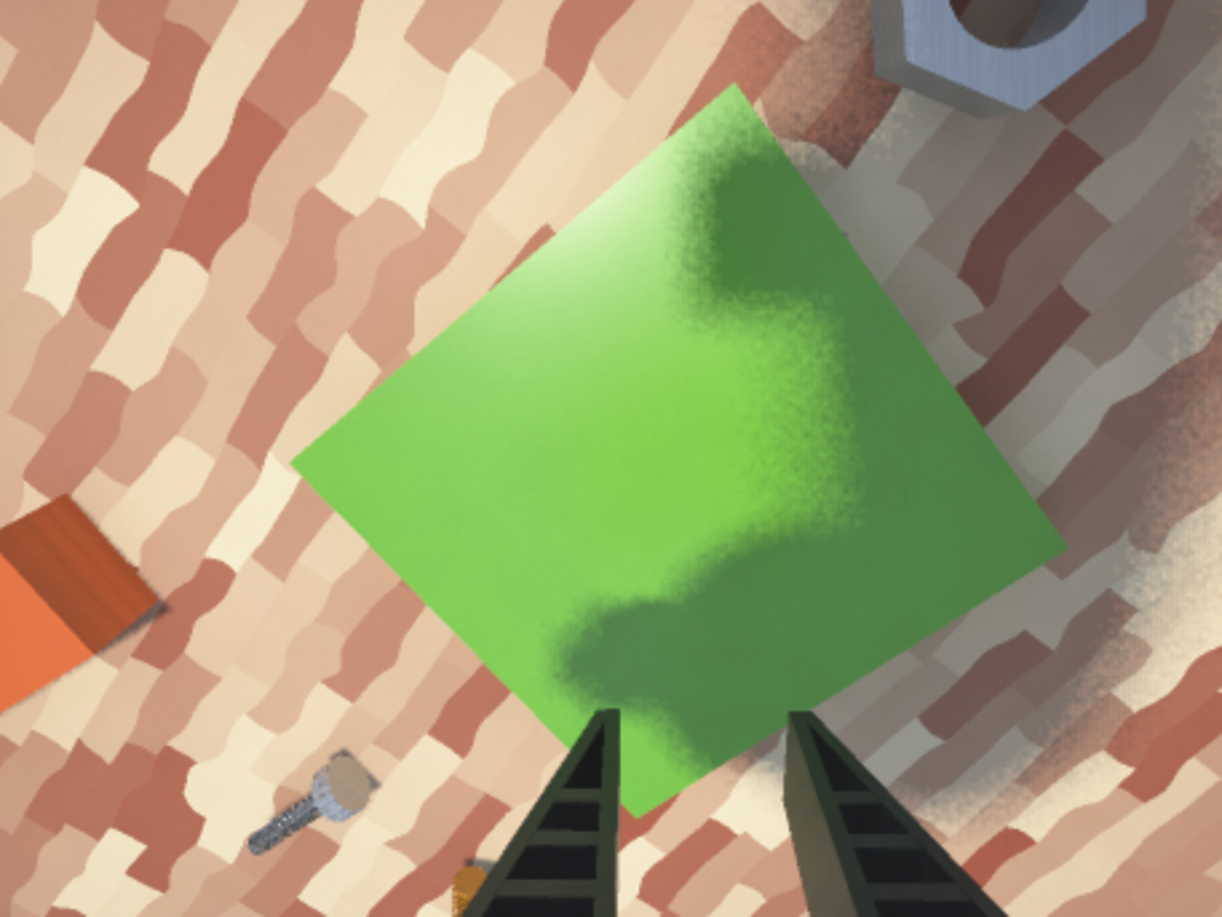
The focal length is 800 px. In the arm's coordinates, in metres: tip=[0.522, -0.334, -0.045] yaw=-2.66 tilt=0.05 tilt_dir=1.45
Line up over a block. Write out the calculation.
Block: pixel (28, 610)
Going straight down, the gripper lands at: (691, 611)
Error right in the picture ~ -0.116 m
Error up in the picture ~ 0.004 m
Picture right, in the arm's axes = (cos(yaw), sin(yaw)) = (cos(-2.66), sin(-2.66)) = (-0.886, -0.463)
Picture up, in the arm's axes = (-sin(yaw), cos(yaw)) = (0.463, -0.886)
Move = error right * picture right + error up * picture up = -0.116 * (-0.886, -0.463) + 0.004 * (0.463, -0.886) = (0.105, 0.050) m
Goal = tip + move = (0.522, -0.334) + (0.105, 0.050) = (0.627, -0.284) m
Length of the move = sqrt(0.105**2 + 0.050**2) = 0.116 m
Lined up already (within 0.02 m)? 0.116 >= 0.02, so no
